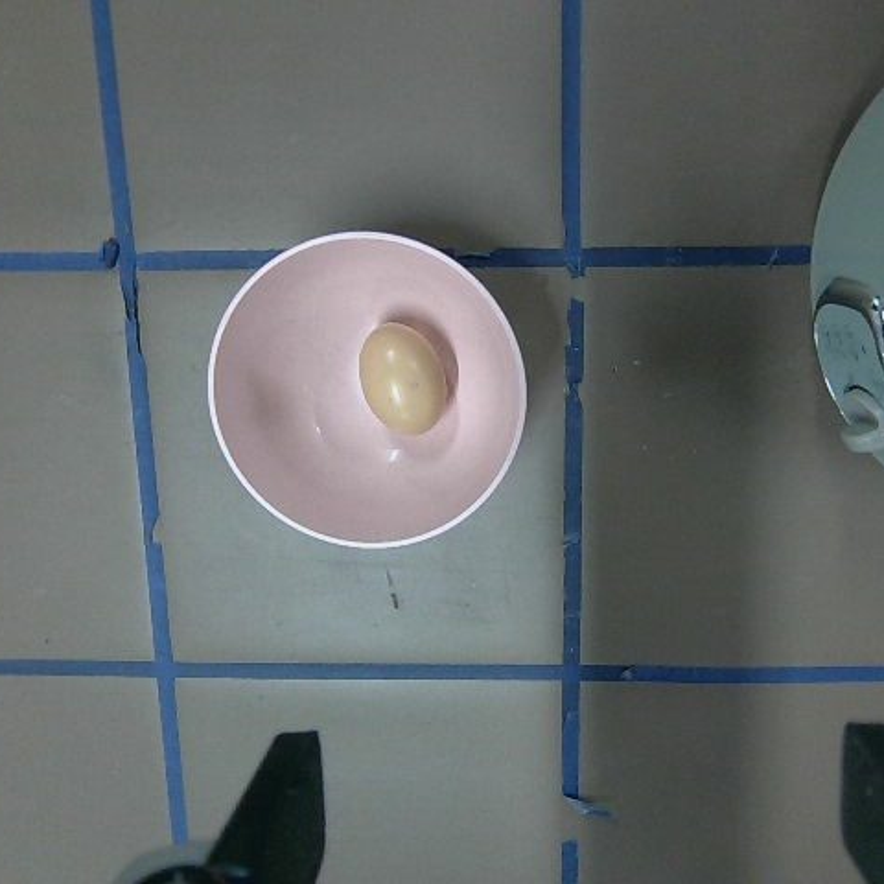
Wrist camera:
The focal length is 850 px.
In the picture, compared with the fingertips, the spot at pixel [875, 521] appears higher.
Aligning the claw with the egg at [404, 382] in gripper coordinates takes 6.6 centimeters left and 6.0 centimeters up.
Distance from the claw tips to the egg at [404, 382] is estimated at 28.9 centimeters.
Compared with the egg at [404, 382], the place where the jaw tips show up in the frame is lower.
